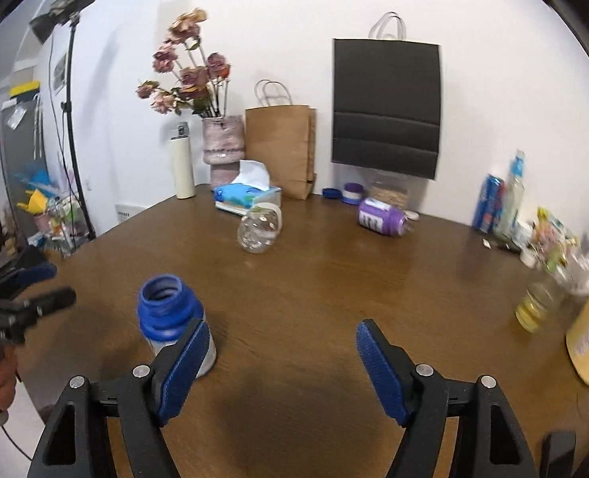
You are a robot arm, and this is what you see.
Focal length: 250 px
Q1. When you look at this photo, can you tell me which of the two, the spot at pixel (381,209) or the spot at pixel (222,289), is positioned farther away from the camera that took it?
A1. the spot at pixel (381,209)

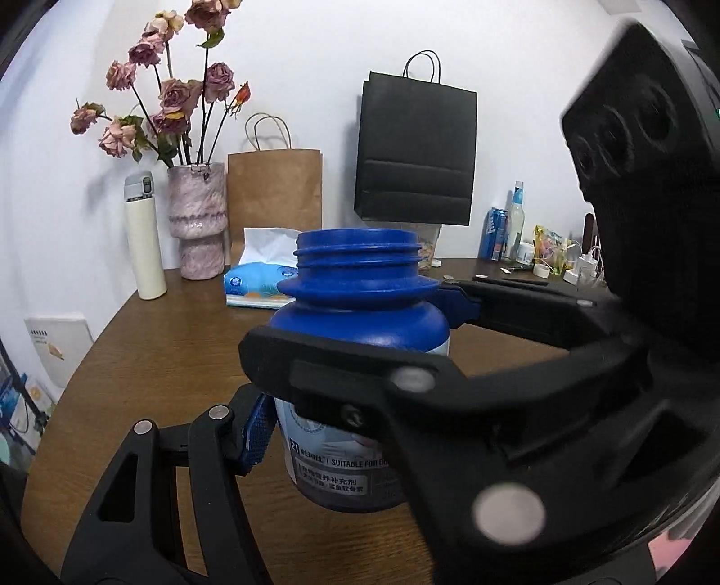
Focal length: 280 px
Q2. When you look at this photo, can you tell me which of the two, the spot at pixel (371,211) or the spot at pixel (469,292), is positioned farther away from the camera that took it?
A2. the spot at pixel (371,211)

